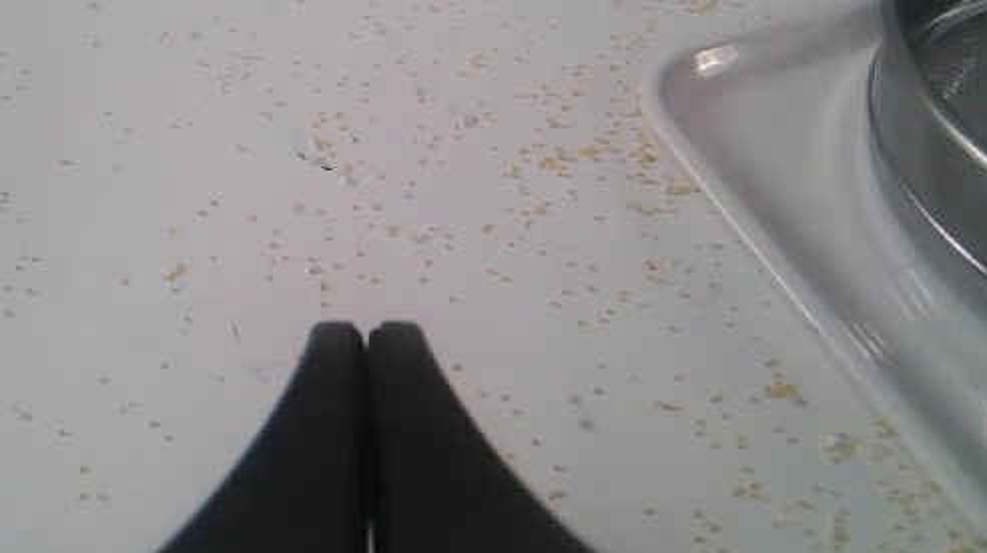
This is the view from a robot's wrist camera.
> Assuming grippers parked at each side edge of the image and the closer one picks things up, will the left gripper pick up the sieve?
No.
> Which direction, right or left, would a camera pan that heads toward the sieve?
Right.
